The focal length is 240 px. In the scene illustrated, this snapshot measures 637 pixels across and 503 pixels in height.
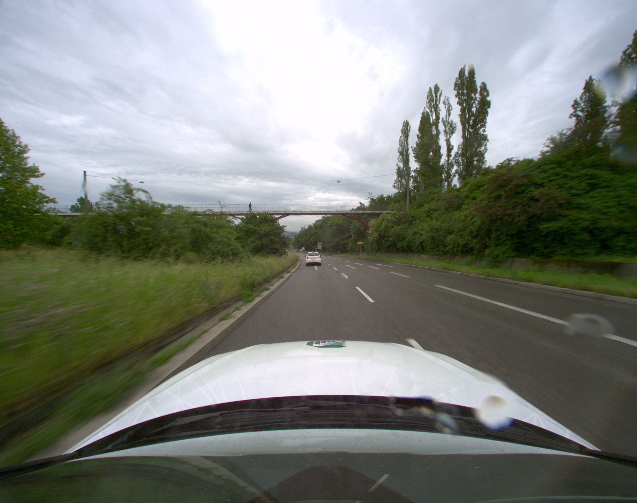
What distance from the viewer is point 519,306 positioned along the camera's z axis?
622 cm

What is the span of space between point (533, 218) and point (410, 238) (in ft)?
46.1

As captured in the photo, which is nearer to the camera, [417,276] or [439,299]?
[439,299]

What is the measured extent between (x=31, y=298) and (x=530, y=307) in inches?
392

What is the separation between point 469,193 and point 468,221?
6995mm

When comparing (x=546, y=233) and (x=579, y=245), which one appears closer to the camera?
(x=579, y=245)

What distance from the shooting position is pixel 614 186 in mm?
9900

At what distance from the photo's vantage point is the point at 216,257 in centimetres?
1118

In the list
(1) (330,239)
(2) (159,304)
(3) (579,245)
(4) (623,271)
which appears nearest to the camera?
(2) (159,304)

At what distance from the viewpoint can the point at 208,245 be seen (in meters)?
12.6

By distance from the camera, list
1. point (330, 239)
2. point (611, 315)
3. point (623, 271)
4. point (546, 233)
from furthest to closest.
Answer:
point (330, 239) > point (546, 233) > point (623, 271) > point (611, 315)

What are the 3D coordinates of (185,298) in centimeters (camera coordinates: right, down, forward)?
(-272, 95, 471)

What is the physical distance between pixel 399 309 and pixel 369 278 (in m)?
6.64

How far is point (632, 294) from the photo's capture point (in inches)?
249

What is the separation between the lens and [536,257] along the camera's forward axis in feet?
38.2

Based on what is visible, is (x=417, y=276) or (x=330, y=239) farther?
(x=330, y=239)

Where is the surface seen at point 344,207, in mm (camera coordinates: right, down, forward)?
(3697, -7239, 41413)

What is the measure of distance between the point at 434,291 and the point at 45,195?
36.8 m

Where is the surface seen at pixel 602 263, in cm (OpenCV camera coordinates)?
(1026, 47, 874)

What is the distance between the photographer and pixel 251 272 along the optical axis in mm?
8918

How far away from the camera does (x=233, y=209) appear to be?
1537 inches

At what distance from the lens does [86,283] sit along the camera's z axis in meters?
4.74

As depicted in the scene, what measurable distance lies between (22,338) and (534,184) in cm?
1652
